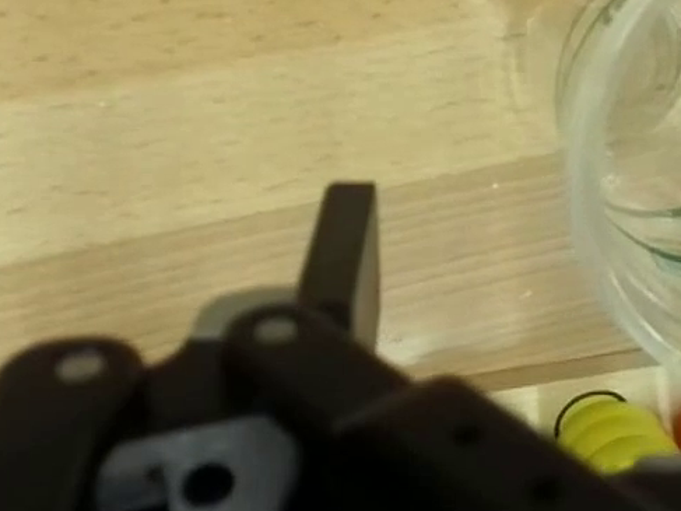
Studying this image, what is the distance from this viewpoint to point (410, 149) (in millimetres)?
281

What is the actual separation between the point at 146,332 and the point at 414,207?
8.0 centimetres

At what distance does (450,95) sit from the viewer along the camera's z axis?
0.277 meters

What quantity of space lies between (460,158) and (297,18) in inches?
2.32

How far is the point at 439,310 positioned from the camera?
29.9 centimetres

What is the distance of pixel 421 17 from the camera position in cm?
26.9

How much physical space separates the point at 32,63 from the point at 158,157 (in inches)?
1.48

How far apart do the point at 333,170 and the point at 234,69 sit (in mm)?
38

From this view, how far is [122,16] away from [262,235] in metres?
0.068

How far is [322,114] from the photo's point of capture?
275mm

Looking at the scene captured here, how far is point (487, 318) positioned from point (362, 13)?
9.6 cm

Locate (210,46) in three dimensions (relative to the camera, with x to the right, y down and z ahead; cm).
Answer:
(-3.3, -5.4, 26.7)

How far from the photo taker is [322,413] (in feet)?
0.325

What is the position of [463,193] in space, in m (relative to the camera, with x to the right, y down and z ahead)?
(0.035, -0.017, 0.287)

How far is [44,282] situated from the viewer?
0.283m

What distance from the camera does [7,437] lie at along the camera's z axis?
0.329ft

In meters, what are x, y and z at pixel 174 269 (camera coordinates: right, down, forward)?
(-0.044, 0.003, 0.286)

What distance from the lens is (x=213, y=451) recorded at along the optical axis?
4.20 inches
